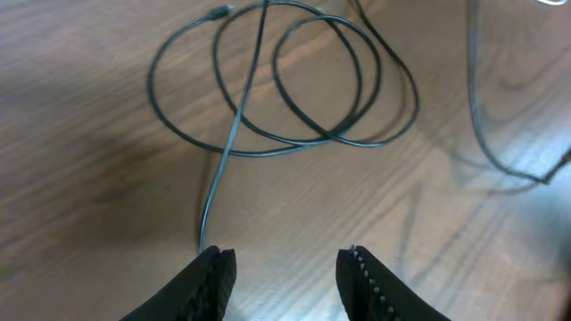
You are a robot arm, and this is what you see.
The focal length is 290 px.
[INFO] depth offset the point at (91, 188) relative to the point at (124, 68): -4.2cm.
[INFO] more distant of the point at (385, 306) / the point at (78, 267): The point at (78, 267).
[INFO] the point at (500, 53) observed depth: 41.7cm.
